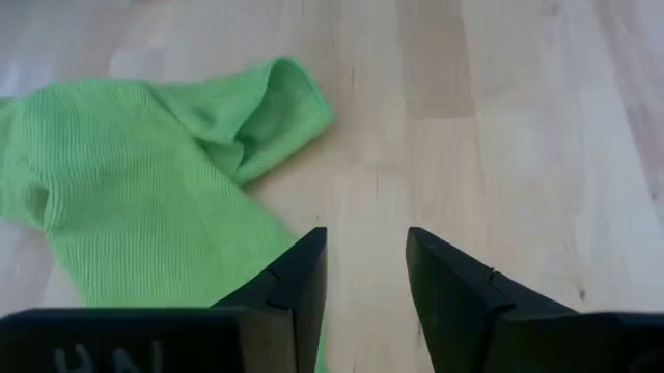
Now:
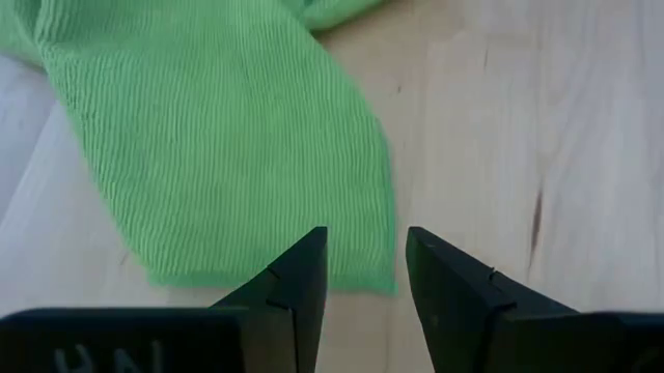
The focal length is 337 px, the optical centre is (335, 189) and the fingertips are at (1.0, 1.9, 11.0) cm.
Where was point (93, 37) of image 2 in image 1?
[86, 222]
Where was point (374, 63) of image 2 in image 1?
[295, 200]
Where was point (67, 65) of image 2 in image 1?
[69, 246]
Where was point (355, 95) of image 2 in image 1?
[282, 230]
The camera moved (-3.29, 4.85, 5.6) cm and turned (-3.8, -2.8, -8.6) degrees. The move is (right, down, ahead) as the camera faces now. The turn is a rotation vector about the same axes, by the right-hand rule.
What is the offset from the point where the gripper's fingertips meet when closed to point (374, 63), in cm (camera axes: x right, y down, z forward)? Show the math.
Match in image 1: (295, 200)
Lens distortion: small
Without the rotation = (295, 200) rotated by (3.8, 2.8, 8.6) degrees = (312, 173)
Parallax in y = 173 - 63 = 110 px
Pixels from centre = 173 - 189 = -16 px
Depth = (focal length · move down - pixels from centre · move ahead) / parallax = (337 · 4.85 - (-16) · 5.6) / 110 = (1634.45 - (-89.6)) / 110 = 1724.05 / 110 = 15.7 cm
Right of the camera = (x - centre x) · depth / focal length = (374 - 335) · 15.7 / 337 = 1.8 cm
Down from the camera = (y - centre y) · depth / focal length = (63 - 189) · 15.7 / 337 = -5.9 cm
Offset = (right, down, depth) - fingertips = (1.8, -5.9, 15.7) - (1.0, 1.9, 11.0) = (0.8, -7.8, 4.7) cm
Is that point where the fingertips would close? no
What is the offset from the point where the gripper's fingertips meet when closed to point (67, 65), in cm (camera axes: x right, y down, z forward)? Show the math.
Match in image 1: (69, 246)
Lens distortion: small
Without the rotation = (69, 246) rotated by (3.8, 2.8, 8.6) degrees = (92, 184)
Parallax in y = 184 - 65 = 119 px
Pixels from centre = 184 - 189 = -5 px
Depth = (focal length · move down - pixels from centre · move ahead) / parallax = (337 · 4.85 - (-5) · 5.6) / 119 = (1634.45 - (-28)) / 119 = 1662.45 / 119 = 14.0 cm
Right of the camera ≈ -11.3 cm
Down from the camera ≈ -5.2 cm
Offset = (right, down, depth) - fingertips = (-11.3, -5.2, 14.0) - (1.0, 1.9, 11.0) = (-12.3, -7.1, 3.0) cm
Is that point where the fingertips would close? no
